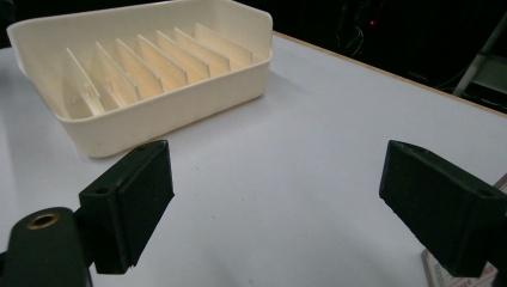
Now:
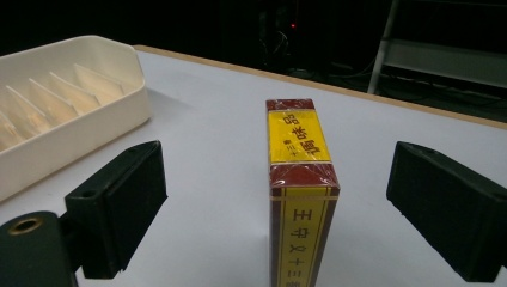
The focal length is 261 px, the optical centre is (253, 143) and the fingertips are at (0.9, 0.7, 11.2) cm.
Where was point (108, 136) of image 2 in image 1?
[227, 104]
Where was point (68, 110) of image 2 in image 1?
[199, 69]
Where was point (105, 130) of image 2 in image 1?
[227, 97]
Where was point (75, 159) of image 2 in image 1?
[195, 120]
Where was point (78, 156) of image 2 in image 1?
[198, 117]
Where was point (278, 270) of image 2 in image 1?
out of view
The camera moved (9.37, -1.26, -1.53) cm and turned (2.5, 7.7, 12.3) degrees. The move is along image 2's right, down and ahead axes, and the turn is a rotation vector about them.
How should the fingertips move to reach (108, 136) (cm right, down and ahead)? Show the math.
Same point in image 1: (227, 104)
Lens distortion: small
With the camera's turn undone = (227, 104) rotated by (-2.5, -7.7, -12.3) degrees = (185, 125)
Parallax in x = 185 − 108 = 77 px
Pixels from centre = 185 − 253 = -68 px
Depth = (focal length × move right − pixels from centre × move ahead) / parallax = (261 × 9.37 − (-68) × (-1.53)) / 77 = (2445.57 − 104.04) / 77 = 2341.53 / 77 = 30.4 cm
Right of the camera ≈ -17.0 cm
Down from the camera ≈ -0.7 cm
Offset = (right, down, depth) − fingertips = (-17.0, -0.7, 30.4) − (0.9, 0.7, 11.2) = (-17.9, -1.4, 19.2) cm
If I closed now, would that point be between the fingertips? no
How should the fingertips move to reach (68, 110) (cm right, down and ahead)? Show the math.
Same point in image 1: (199, 69)
Lens distortion: small
With the camera's turn undone = (199, 69) rotated by (-2.5, -7.7, -12.3) degrees = (148, 96)
Parallax in x = 148 − 68 = 80 px
Pixels from centre = 148 − 253 = -105 px
Depth = (focal length × move right − pixels from centre × move ahead) / parallax = (261 × 9.37 − (-105) × (-1.53)) / 80 = (2445.57 − 160.65) / 80 = 2284.92 / 80 = 28.6 cm
Right of the camera = (x − centre x) × depth / focal length = (68 − 253) × 28.6 / 261 = -20.3 cm
Down from the camera = (y − centre y) × depth / focal length = (110 − 143) × 28.6 / 261 = -3.6 cm
Offset = (right, down, depth) − fingertips = (-20.3, -3.6, 28.6) − (0.9, 0.7, 11.2) = (-21.2, -4.3, 17.4) cm
If I closed now, would that point be between the fingertips? no
